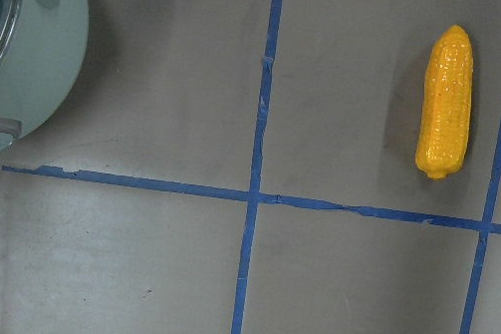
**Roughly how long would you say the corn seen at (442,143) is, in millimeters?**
Approx. 140 mm

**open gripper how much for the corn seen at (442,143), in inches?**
Approx. 1.6 in

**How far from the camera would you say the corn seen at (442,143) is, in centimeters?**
Approx. 41.7 cm

